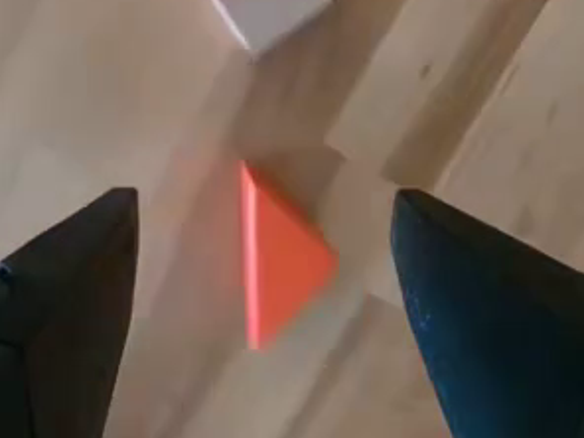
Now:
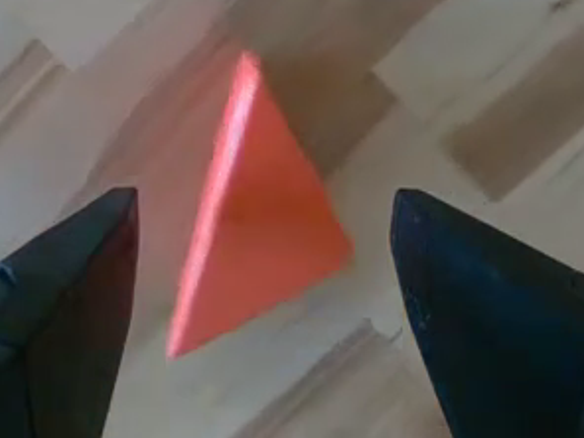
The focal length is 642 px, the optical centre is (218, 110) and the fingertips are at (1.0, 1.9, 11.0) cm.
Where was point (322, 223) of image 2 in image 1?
[317, 250]
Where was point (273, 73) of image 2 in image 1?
[263, 166]
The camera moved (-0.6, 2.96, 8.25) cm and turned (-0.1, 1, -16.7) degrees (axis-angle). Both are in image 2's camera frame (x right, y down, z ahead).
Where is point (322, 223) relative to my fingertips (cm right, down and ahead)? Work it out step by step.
In image 1: (317, 250)
Lens distortion: small
Without the rotation = (317, 250) rotated by (0.1, -1, 16.7) degrees = (262, 269)
Disparity in x = 262 - 322 = -60 px
Pixels from centre = 262 - 218 = 44 px
Depth = (focal length · move right - pixels from centre · move ahead) / disparity = (642 · (-0.6) - 44 · 8.25) / (-60) = (-385.2 - 363) / (-60) = -748.2 / (-60) = 12.5 cm
Right of the camera = (x - centre x) · depth / focal length = (322 - 218) · 12.5 / 642 = 2.0 cm
Down from the camera = (y - centre y) · depth / focal length = (223 - 110) · 12.5 / 642 = 2.2 cm
From the fingertips = (right, down, depth) - fingertips = (2.0, 2.2, 12.5) - (1.0, 1.9, 11.0) = (1.0, 0.3, 1.5) cm
Between the fingers? maybe
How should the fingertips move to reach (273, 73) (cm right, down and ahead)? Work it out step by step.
In image 1: (263, 166)
Lens distortion: small
Without the rotation = (263, 166) rotated by (0.1, -1, 16.7) degrees = (234, 174)
Disparity in y = 174 - 73 = 101 px
Pixels from centre = 174 - 110 = 64 px
Depth = (focal length · move down - pixels from centre · move ahead) / disparity = (642 · 2.96 - 64 · 8.25) / 101 = (1900.32 - 528) / 101 = 1372.32 / 101 = 13.6 cm
Right of the camera = (x - centre x) · depth / focal length = (273 - 218) · 13.6 / 642 = 1.2 cm
Down from the camera = (y - centre y) · depth / focal length = (73 - 110) · 13.6 / 642 = -0.8 cm
From the fingertips = (right, down, depth) - fingertips = (1.2, -0.8, 13.6) - (1.0, 1.9, 11.0) = (0.2, -2.7, 2.6) cm
Between the fingers? no
